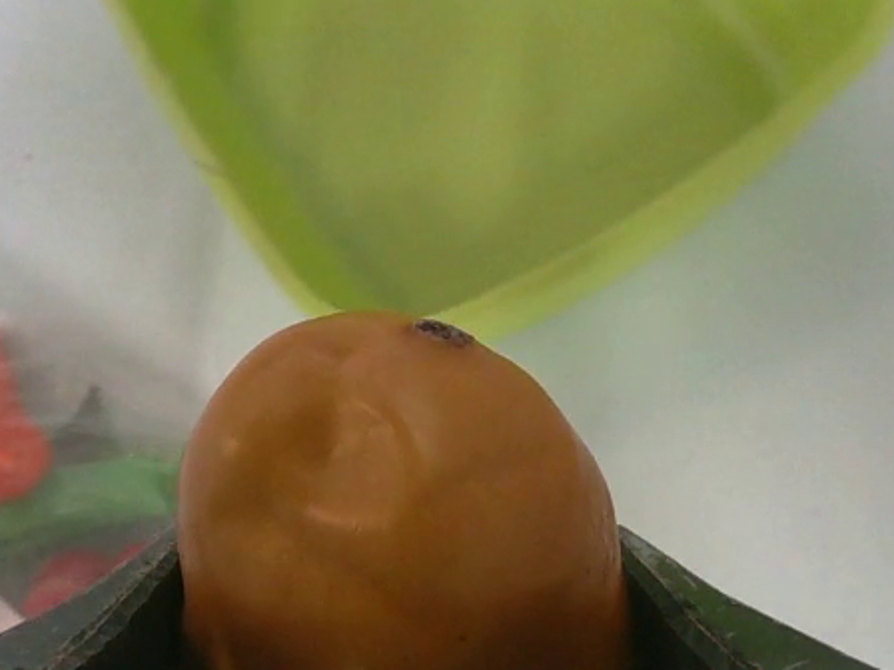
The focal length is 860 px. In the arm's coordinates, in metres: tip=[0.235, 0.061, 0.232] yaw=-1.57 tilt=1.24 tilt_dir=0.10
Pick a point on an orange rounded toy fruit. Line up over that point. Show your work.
Orange rounded toy fruit: pixel (410, 615)
Spot straight below the gripper: (405, 542)
Offset right in the image ≈ 0.014 m
Offset up in the image ≈ -0.020 m
Image right, in the arm's axes = (cos(yaw), sin(yaw)) = (cos(-1.57), sin(-1.57)) = (0.001, -1.000)
Image up, in the arm's axes = (-sin(yaw), cos(yaw)) = (1.000, 0.001)
Move = offset right × image right + offset up × image up = 0.014 × (0.001, -1.000) + (-0.020) × (1.000, 0.001) = (-0.020, -0.014) m
Target = tip + move = (0.235, 0.061) + (-0.020, -0.014) = (0.215, 0.047) m
Length of the move = √((-0.020)² + (-0.014)²) = 0.024 m
Already lined up (within 0.02 m)? 0.024 ≥ 0.02, so no
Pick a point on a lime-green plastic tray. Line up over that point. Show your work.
Lime-green plastic tray: pixel (467, 126)
Spot straight below the gripper: (405, 542)
Offset right in the image ≈ -0.025 m, ignoring height (the point only appears right of the landing spot because of the viewpoint)
Offset up in the image ≈ 0.260 m
Image right, in the arm's axes = (cos(yaw), sin(yaw)) = (cos(-1.57), sin(-1.57)) = (0.001, -1.000)
Image up, in the arm's axes = (-sin(yaw), cos(yaw)) = (1.000, 0.001)
Move = offset right × image right + offset up × image up = -0.025 × (0.001, -1.000) + 0.260 × (1.000, 0.001) = (0.260, 0.025) m
Target = tip + move = (0.235, 0.061) + (0.260, 0.025) = (0.495, 0.086) m
Length of the move = √(0.260² + 0.025²) = 0.261 m
Already lined up (within 0.02 m)? 0.261 ≥ 0.02, so no
